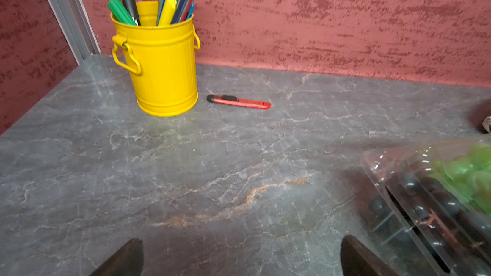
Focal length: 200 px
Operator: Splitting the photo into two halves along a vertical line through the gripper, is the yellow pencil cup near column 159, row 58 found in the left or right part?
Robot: Left
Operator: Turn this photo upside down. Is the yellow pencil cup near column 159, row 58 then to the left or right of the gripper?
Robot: Right
